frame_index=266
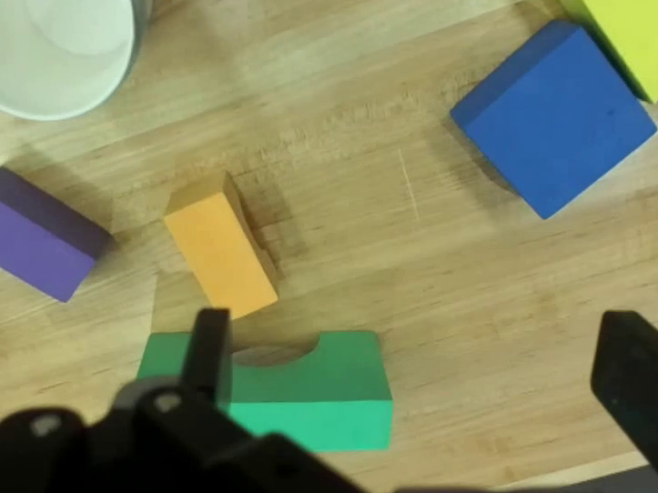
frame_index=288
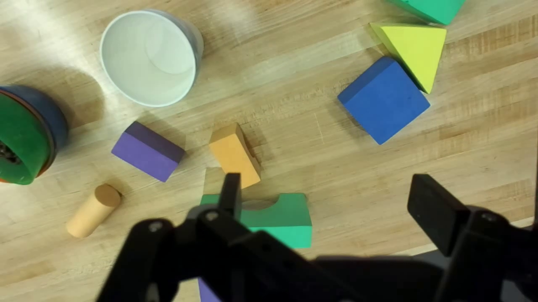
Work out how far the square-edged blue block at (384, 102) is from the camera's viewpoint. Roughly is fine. 36 cm.
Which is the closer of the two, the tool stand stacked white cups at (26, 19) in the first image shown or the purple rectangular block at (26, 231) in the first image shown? The tool stand stacked white cups.
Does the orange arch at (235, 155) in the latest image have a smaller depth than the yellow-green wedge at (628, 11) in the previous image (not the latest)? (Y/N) N.
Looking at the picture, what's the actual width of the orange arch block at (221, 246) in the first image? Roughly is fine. 4 cm.
